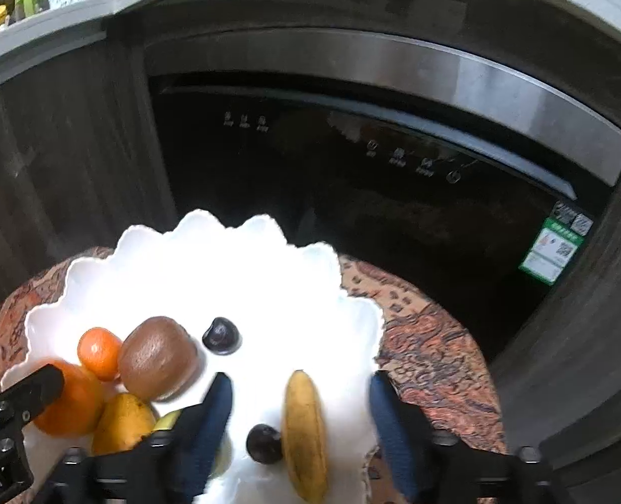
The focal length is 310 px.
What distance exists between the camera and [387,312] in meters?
0.27

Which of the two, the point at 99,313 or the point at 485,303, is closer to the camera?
the point at 99,313

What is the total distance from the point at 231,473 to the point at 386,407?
0.477 ft

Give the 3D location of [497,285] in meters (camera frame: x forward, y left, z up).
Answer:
(0.295, -0.205, -0.029)

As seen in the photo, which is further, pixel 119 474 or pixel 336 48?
pixel 336 48

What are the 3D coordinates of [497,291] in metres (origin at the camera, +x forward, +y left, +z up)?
(0.299, -0.208, -0.037)

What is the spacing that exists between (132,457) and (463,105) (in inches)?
11.72

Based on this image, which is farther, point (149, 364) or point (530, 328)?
point (530, 328)

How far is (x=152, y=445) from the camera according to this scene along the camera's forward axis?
6.4 cm

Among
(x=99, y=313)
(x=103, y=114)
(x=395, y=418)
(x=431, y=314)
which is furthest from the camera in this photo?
(x=103, y=114)

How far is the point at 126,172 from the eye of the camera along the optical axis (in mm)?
474

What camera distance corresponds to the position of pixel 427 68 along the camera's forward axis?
0.22 m

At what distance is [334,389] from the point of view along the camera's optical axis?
19.0 cm

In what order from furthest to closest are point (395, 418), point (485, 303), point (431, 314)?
point (485, 303), point (431, 314), point (395, 418)

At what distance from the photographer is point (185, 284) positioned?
25.9 cm

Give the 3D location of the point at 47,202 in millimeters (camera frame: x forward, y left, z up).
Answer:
(349, 402, 96)

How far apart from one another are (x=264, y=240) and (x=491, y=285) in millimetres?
245

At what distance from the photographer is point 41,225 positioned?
0.35 meters

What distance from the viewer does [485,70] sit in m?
0.19

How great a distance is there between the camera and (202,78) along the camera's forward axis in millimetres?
345

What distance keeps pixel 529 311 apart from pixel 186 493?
0.36 metres

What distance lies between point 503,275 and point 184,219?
32.2 centimetres
